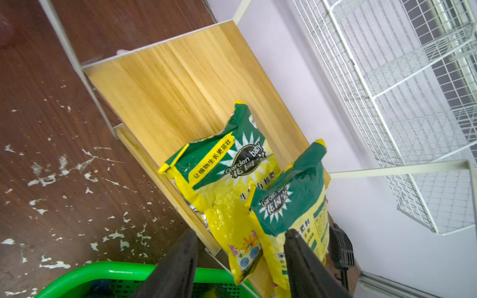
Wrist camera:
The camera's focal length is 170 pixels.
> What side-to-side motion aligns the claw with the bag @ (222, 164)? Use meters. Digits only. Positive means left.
0.015
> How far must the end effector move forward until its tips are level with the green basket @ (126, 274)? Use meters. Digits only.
0.059
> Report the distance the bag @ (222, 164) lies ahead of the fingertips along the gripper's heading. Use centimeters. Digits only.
5.7
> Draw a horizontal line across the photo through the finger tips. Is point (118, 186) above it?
yes
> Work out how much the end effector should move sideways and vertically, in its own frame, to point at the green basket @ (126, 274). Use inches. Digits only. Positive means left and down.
[5.8, 5.8]
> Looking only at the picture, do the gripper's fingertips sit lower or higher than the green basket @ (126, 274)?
higher
